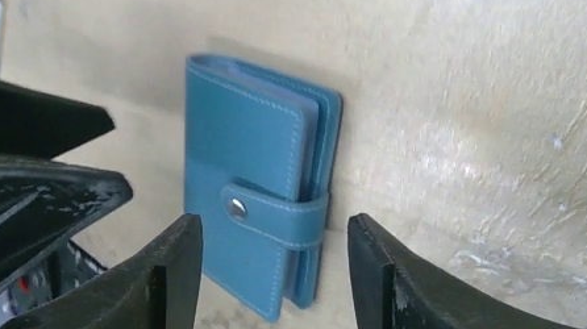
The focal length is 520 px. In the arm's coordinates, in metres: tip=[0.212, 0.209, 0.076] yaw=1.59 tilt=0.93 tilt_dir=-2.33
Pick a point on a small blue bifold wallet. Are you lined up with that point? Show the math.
Small blue bifold wallet: at (262, 128)
Where the gripper would land, going straight down: (391, 175)
Gap right in the image ~ -0.046 m
Gap up in the image ~ 0.015 m
Image right, in the arm's axes = (cos(yaw), sin(yaw)) = (cos(1.59), sin(1.59)) = (-0.019, 1.000)
Image up, in the arm's axes = (-sin(yaw), cos(yaw)) = (-1.000, -0.019)
Move = gap right * image right + gap up * image up = -0.046 * (-0.019, 1.000) + 0.015 * (-1.000, -0.019) = (-0.014, -0.046) m
Target = tip + move = (0.212, 0.209) + (-0.014, -0.046) = (0.198, 0.163) m
Distance to move = sqrt((-0.014)**2 + (-0.046)**2) = 0.048 m
Lined up (within 0.02 m)? 0.048 >= 0.02, so no
